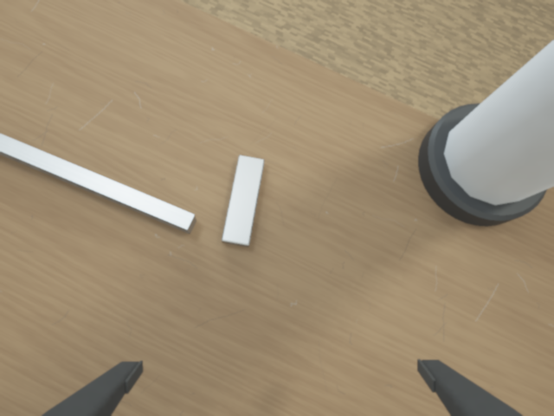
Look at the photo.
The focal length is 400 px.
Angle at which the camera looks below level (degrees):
73°
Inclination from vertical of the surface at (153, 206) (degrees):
90°
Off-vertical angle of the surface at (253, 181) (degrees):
90°
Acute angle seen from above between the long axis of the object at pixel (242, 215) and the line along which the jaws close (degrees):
81°
